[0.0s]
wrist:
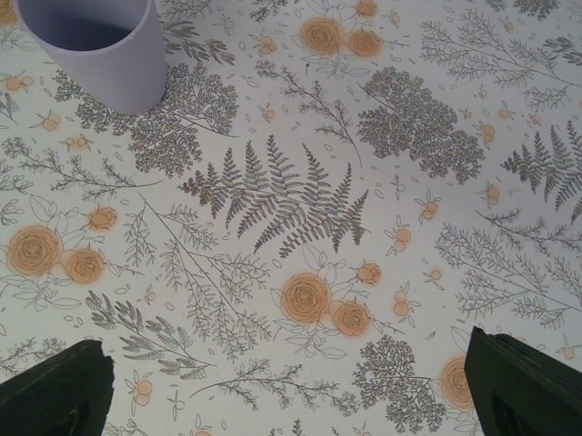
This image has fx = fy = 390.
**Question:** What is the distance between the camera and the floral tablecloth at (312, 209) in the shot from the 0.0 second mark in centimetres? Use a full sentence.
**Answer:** The floral tablecloth at (312, 209) in the shot from the 0.0 second mark lies at roughly 33.0cm from the camera.

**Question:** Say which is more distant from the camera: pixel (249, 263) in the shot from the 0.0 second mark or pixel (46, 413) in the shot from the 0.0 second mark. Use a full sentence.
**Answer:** Given pixel (249, 263) in the shot from the 0.0 second mark and pixel (46, 413) in the shot from the 0.0 second mark, the farther one from the lens is pixel (249, 263) in the shot from the 0.0 second mark.

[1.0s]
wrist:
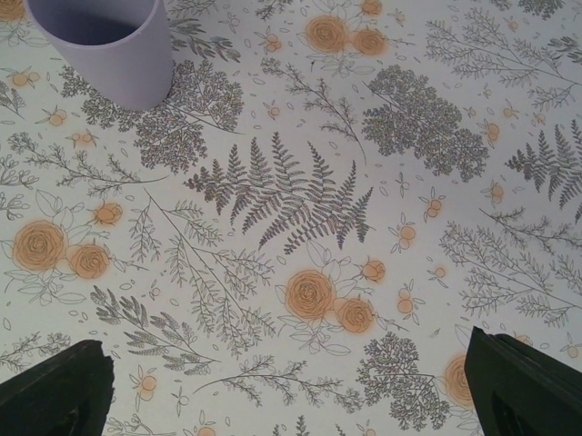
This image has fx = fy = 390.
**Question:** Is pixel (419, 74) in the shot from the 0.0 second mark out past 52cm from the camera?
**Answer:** nope

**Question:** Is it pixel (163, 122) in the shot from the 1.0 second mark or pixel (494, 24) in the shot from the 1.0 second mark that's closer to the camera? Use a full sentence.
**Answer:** Of pixel (494, 24) in the shot from the 1.0 second mark and pixel (163, 122) in the shot from the 1.0 second mark, the one nearer the lens is pixel (163, 122) in the shot from the 1.0 second mark.

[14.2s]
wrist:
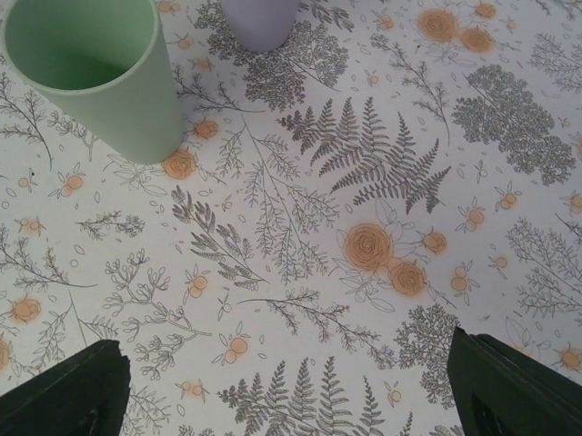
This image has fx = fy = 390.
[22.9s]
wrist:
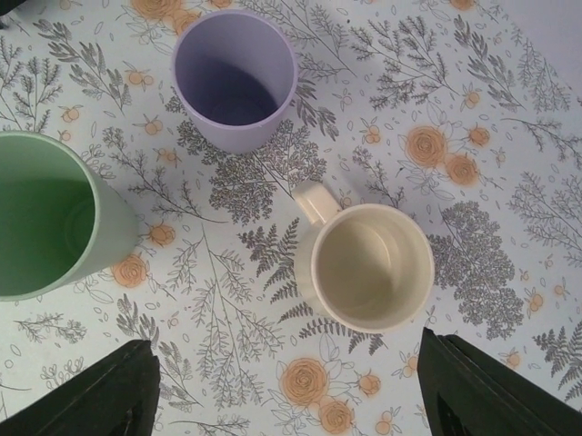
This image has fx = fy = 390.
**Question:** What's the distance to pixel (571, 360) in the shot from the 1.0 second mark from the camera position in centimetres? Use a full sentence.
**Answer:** Relative to the camera, pixel (571, 360) in the shot from the 1.0 second mark sits at a depth of 32.7cm.

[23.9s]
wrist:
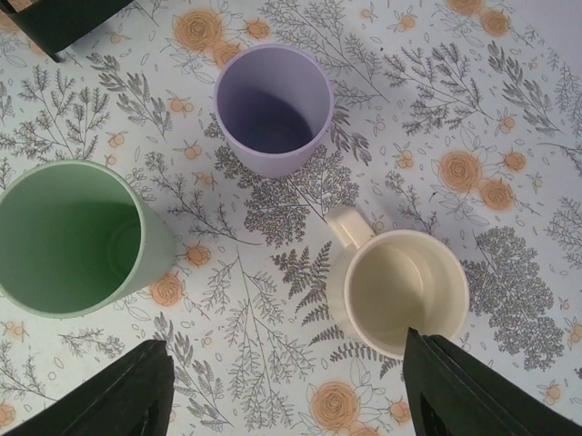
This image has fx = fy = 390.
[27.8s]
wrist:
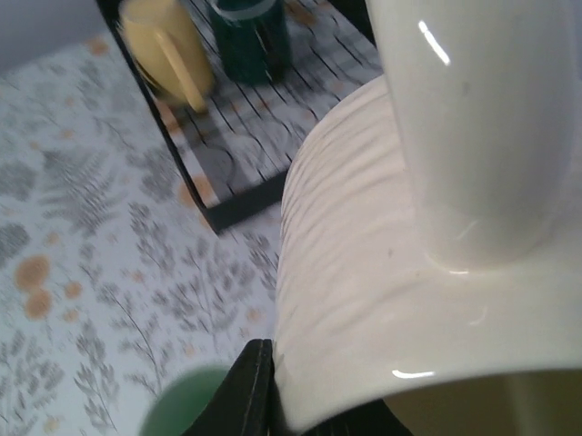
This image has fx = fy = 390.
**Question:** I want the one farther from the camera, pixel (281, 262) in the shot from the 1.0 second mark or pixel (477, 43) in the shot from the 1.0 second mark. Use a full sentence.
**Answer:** Comparing pixel (477, 43) in the shot from the 1.0 second mark and pixel (281, 262) in the shot from the 1.0 second mark, the more distant object is pixel (477, 43) in the shot from the 1.0 second mark.

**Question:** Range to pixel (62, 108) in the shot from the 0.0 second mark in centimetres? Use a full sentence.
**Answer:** Pixel (62, 108) in the shot from the 0.0 second mark sits 32.3cm from the camera.

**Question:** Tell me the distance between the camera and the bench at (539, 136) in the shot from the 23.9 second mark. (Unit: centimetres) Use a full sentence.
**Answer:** The bench at (539, 136) in the shot from the 23.9 second mark has a depth from the camera of 37.4cm.

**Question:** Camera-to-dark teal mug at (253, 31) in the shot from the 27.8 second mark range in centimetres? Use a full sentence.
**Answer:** The z-distance from the camera to the dark teal mug at (253, 31) in the shot from the 27.8 second mark is 40.8cm.

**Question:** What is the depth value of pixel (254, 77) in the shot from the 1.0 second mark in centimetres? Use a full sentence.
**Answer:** The camera's distance to pixel (254, 77) in the shot from the 1.0 second mark comes out to 34.8cm.

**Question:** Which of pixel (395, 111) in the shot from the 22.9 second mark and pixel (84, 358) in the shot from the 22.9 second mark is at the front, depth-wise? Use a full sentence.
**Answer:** Comparing pixel (395, 111) in the shot from the 22.9 second mark with pixel (84, 358) in the shot from the 22.9 second mark, the nearer to the camera is pixel (84, 358) in the shot from the 22.9 second mark.

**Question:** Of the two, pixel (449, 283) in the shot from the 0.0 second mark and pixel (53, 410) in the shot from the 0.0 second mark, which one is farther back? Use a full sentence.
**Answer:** Of pixel (449, 283) in the shot from the 0.0 second mark and pixel (53, 410) in the shot from the 0.0 second mark, the camera is farther from pixel (449, 283) in the shot from the 0.0 second mark.

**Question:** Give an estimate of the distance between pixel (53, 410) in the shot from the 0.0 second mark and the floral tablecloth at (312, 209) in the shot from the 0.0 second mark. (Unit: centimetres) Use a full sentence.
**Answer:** The 3D distance between pixel (53, 410) in the shot from the 0.0 second mark and the floral tablecloth at (312, 209) in the shot from the 0.0 second mark comes to 26.7cm.

